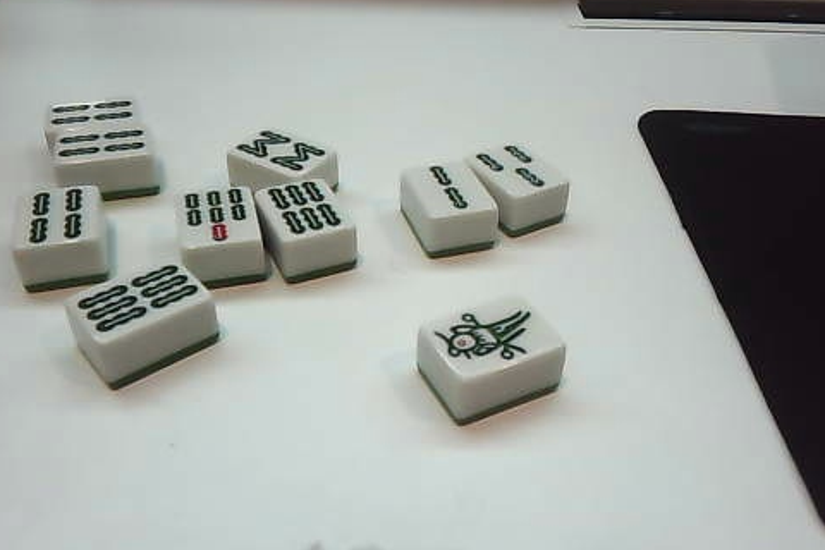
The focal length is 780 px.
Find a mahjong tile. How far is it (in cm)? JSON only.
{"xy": [146, 320], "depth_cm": 27.2}
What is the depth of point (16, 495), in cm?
24.1
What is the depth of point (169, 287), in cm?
28.6
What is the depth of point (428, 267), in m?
0.337
